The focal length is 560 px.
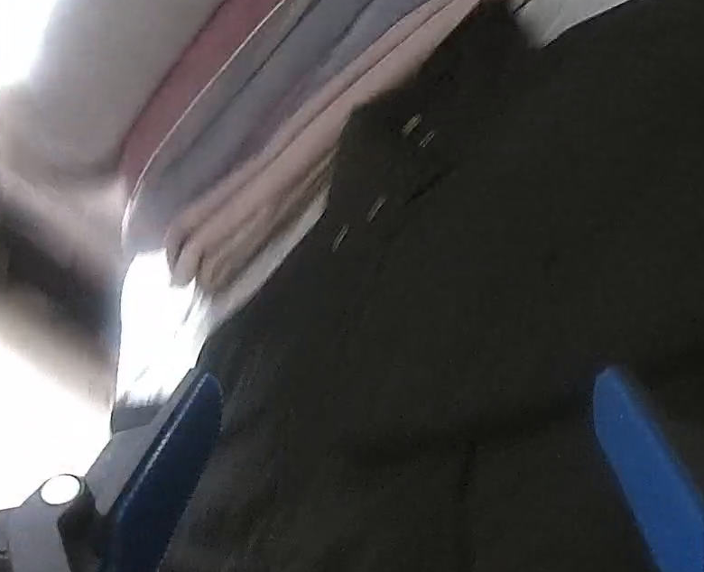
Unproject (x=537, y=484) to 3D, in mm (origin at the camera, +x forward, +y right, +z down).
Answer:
(177, 63, 70)

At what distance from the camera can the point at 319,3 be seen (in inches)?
21.70

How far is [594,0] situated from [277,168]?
1.300 feet

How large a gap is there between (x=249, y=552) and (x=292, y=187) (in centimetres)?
44.0

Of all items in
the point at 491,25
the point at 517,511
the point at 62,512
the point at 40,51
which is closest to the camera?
the point at 62,512

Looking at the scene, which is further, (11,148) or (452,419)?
(11,148)

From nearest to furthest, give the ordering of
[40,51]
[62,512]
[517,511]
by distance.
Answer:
[62,512], [517,511], [40,51]

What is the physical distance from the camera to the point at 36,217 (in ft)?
5.80

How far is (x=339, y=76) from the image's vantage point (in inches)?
22.27

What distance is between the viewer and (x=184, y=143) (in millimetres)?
659

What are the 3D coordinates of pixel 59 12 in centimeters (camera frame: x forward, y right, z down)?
(51.7, -34.5, -30.0)

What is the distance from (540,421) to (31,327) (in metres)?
2.07

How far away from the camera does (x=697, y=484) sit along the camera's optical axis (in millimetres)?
70

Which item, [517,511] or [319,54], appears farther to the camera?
[319,54]

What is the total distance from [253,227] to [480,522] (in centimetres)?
54.3

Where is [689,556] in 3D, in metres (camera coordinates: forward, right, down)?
(0.065, 0.048, 0.042)

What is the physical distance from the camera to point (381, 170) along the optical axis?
1.368 ft

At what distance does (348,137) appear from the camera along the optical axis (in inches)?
18.77

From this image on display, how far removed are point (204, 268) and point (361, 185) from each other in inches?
14.11

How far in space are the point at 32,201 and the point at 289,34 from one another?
5.238 ft

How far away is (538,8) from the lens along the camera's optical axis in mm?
422

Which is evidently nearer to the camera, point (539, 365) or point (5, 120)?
point (539, 365)

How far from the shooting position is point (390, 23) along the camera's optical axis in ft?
1.72
